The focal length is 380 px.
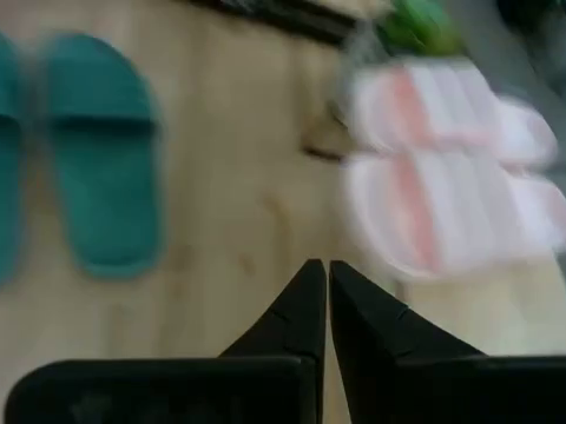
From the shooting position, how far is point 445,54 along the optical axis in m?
0.43

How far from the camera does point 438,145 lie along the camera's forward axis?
0.29 meters

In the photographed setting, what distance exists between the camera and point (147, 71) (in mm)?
454

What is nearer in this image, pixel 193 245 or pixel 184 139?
pixel 193 245

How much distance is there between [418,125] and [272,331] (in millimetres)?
272

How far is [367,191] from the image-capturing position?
26.6 cm

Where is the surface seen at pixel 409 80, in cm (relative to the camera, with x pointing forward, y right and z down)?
(32.0, 10.7, -11.1)

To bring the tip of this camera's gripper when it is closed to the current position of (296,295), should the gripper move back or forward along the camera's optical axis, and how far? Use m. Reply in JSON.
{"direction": "back", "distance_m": 0.026}

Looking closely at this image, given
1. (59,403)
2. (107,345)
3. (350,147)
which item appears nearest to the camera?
(59,403)

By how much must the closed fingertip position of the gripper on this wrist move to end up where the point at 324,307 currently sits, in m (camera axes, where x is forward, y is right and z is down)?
(-0.031, -0.006, 0.001)

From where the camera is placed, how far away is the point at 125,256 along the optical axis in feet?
1.12

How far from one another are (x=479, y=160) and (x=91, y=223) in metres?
0.32

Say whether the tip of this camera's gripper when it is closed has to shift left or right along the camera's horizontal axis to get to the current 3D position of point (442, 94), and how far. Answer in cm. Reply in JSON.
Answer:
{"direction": "right", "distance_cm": 11.7}

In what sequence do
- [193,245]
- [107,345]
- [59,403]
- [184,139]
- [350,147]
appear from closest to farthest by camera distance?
[59,403]
[107,345]
[193,245]
[184,139]
[350,147]

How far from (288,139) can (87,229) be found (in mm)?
259

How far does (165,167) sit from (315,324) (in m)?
0.38

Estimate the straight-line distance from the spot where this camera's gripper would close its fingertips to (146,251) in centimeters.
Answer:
27.9

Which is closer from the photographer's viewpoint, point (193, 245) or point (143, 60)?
point (193, 245)

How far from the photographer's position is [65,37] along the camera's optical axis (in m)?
0.39

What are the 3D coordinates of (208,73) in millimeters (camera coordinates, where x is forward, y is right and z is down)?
(487, -94, -175)

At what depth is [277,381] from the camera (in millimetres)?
36

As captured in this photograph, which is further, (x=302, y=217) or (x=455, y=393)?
(x=302, y=217)

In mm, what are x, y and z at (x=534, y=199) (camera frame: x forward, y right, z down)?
(329, 223, -11)

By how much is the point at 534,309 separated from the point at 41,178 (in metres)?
0.46

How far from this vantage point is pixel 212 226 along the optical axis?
1.342 feet

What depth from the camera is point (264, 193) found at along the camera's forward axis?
17.69 inches

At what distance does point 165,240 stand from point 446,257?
0.26 metres
